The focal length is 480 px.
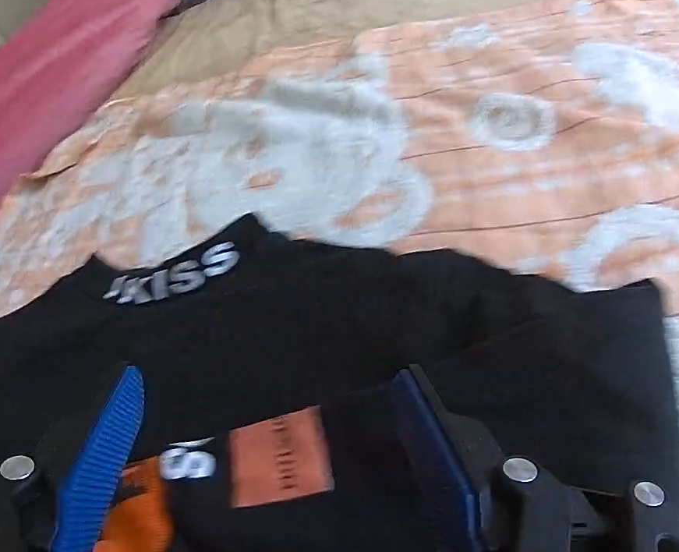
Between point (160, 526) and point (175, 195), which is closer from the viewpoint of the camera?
point (160, 526)

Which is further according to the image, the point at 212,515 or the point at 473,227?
the point at 473,227

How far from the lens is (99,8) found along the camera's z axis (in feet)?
2.20

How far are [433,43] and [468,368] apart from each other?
1.167 ft

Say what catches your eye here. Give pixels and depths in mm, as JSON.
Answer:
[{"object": "bed", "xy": [624, 147], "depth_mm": 261}]

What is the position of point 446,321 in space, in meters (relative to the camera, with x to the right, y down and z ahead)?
(0.049, 0.021, 0.215)

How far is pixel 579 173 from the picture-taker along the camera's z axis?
0.865 ft

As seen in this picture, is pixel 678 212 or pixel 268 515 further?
pixel 678 212

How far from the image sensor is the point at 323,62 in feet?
1.51

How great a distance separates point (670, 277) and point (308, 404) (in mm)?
191

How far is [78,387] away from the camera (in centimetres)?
25.5

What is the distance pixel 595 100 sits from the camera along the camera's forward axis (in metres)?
0.30

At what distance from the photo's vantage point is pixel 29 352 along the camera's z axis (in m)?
0.28

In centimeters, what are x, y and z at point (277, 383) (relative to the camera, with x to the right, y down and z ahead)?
(-2.9, 5.2, 22.4)

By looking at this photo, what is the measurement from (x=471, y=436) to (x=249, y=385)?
0.16 m

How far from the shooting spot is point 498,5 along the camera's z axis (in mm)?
456

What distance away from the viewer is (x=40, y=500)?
0.06 m

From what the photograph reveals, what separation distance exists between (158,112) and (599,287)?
0.48m
